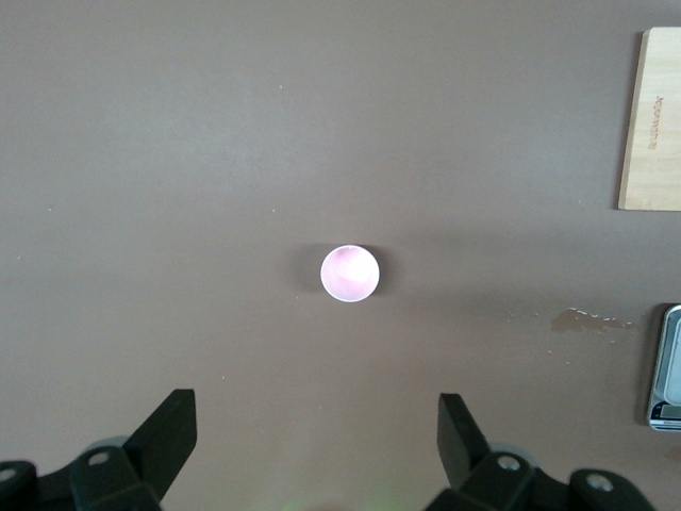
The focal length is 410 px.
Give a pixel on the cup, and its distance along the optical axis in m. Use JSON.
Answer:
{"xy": [350, 274], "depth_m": 0.628}

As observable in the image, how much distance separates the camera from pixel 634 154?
57.9 centimetres

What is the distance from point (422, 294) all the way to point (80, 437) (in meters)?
0.629

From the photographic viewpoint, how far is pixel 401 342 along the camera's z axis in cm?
65.0

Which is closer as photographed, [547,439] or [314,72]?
[314,72]

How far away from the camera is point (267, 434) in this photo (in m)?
0.687

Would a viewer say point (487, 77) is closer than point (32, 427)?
Yes

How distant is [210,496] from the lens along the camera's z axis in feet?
2.338

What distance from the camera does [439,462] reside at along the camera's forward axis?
0.685 m

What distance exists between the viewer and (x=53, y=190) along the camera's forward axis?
0.624 m

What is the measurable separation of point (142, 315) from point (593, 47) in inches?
30.44

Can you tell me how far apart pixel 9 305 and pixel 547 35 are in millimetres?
910

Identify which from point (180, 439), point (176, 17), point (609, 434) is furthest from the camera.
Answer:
point (609, 434)

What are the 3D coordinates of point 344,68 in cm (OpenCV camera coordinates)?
(0.1, -26.9, 57.8)

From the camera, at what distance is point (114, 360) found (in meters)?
0.672

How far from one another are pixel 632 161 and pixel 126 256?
2.508 feet

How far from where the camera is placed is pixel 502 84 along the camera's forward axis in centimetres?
57.5

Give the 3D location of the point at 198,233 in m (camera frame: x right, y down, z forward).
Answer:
(-0.222, -0.040, 0.629)
